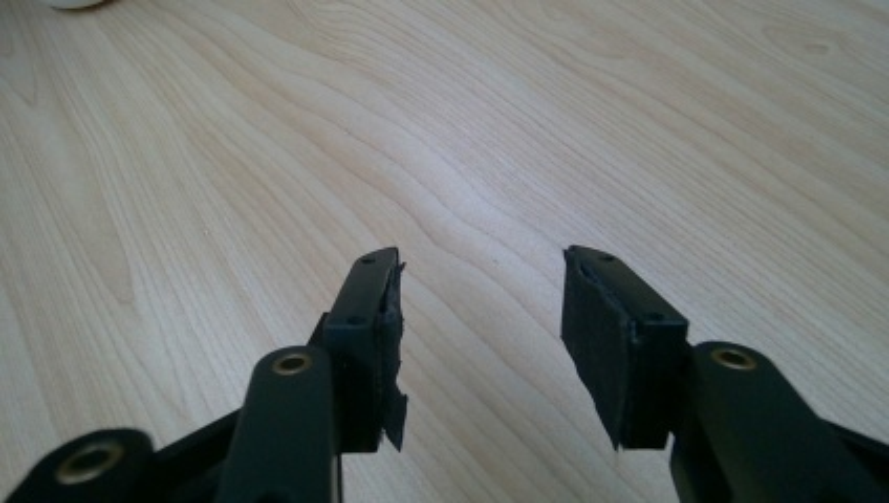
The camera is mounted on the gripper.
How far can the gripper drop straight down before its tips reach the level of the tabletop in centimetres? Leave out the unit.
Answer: 5.4
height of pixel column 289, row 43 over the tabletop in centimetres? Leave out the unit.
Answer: 0.0
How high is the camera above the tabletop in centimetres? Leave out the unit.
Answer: 15.8
